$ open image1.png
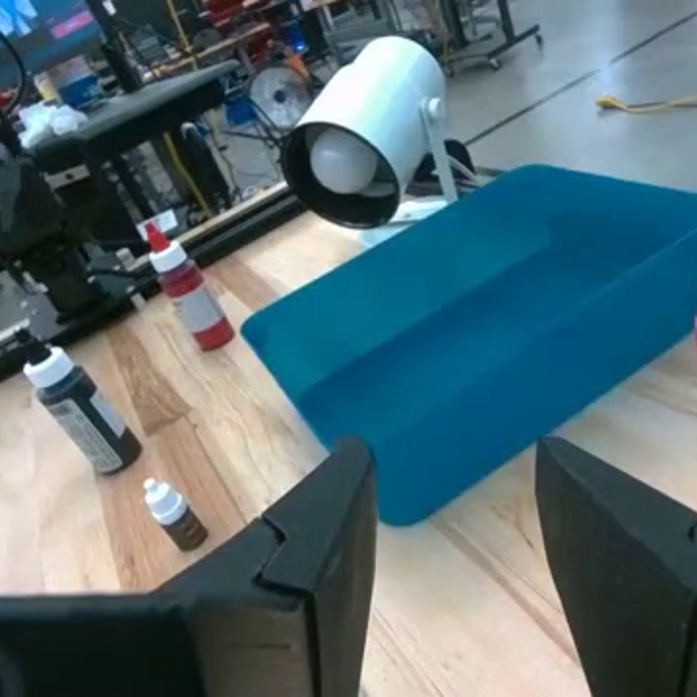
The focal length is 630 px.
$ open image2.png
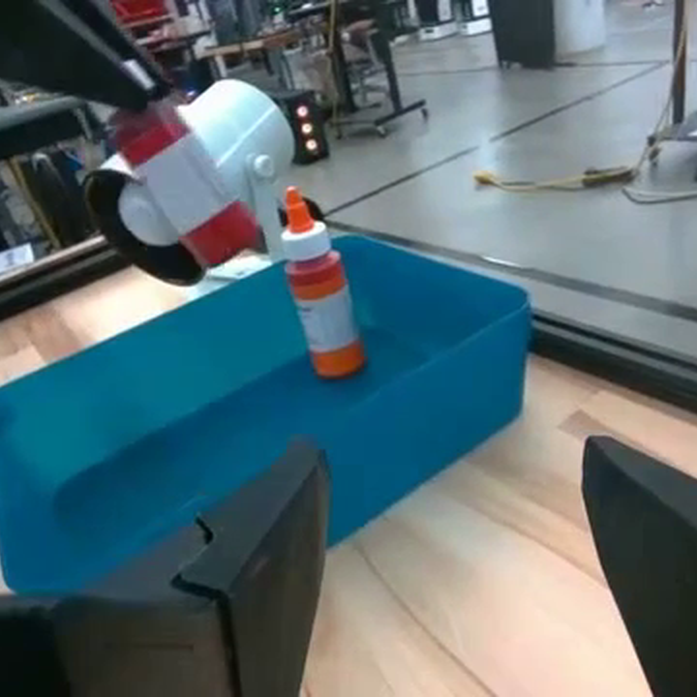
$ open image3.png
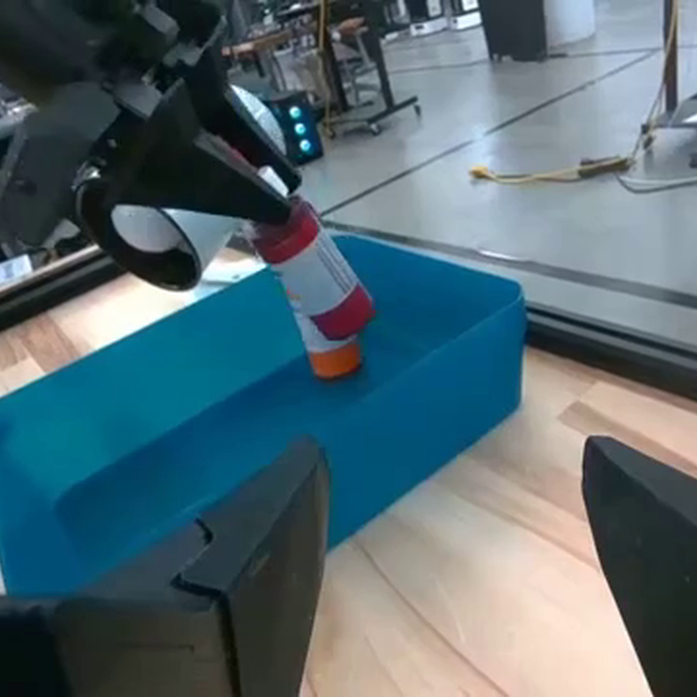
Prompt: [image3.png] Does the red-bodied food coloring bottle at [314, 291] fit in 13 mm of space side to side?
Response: Nope.

